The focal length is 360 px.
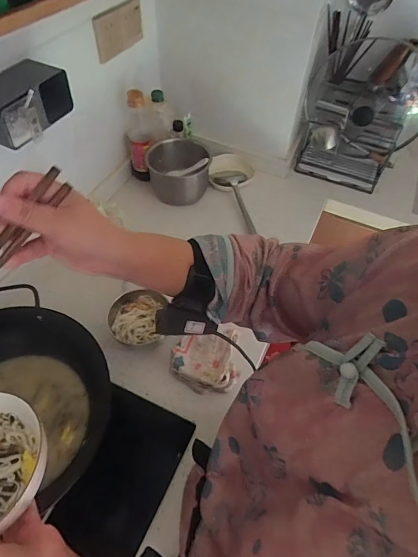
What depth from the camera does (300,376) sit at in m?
0.310

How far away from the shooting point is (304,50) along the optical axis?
0.940 meters

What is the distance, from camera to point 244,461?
389 mm

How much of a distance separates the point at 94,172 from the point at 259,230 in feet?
1.701

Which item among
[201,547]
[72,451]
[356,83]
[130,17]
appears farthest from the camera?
[356,83]

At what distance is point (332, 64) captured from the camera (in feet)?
3.347

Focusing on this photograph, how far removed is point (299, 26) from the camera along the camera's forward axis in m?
0.856

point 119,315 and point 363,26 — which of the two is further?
point 363,26

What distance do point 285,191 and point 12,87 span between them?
78.2cm

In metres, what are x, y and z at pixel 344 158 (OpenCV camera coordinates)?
(0.416, -0.367, 1.118)

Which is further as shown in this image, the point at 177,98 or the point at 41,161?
the point at 177,98

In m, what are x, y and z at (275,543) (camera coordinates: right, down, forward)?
(0.047, 0.188, 0.258)

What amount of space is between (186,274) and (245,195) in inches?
31.38

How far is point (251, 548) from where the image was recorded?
27.6cm

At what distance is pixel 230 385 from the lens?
701 millimetres

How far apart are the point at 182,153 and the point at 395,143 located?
2.059 ft

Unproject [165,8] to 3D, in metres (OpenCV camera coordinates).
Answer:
(-0.107, -0.656, 0.886)

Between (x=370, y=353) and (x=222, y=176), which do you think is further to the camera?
(x=222, y=176)

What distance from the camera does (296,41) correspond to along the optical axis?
0.907m

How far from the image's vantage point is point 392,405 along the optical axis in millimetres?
238

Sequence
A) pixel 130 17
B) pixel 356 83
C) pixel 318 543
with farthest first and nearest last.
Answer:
1. pixel 356 83
2. pixel 130 17
3. pixel 318 543

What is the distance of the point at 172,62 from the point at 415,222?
857 mm

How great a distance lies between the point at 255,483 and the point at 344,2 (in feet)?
3.439
